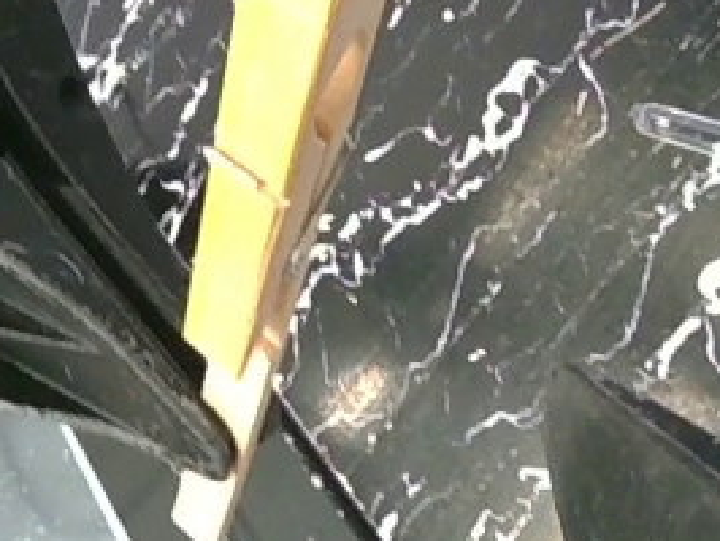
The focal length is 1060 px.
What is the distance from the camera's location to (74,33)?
72.7 cm

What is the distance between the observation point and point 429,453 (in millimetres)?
467

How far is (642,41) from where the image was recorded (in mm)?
437

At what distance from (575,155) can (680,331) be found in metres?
0.09

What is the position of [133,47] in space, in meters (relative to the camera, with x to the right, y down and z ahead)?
(-0.147, -0.145, 0.674)

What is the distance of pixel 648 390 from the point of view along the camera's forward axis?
40.8cm

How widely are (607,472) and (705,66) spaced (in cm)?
32.8

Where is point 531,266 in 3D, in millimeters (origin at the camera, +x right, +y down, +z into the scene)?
(71, -2, 450)

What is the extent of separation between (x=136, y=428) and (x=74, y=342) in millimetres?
23

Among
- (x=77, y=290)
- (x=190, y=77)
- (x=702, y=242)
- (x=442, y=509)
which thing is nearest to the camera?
(x=77, y=290)

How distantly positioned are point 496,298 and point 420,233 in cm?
5.3

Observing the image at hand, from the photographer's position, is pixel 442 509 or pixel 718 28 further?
pixel 442 509

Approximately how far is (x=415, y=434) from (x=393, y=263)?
0.263 feet

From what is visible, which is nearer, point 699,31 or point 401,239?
point 699,31

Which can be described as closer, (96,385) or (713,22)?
(96,385)

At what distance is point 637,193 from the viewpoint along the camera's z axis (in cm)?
42.6

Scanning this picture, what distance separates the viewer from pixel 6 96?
0.669 feet

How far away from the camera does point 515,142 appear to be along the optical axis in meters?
0.47

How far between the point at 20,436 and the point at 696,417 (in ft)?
1.44

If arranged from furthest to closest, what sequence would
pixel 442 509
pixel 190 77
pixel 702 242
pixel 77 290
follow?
pixel 190 77
pixel 442 509
pixel 702 242
pixel 77 290

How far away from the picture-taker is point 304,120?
0.13m

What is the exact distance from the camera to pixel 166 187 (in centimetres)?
62.1

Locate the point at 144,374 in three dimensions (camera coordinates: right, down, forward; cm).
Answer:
(-4.3, 2.1, 20.7)
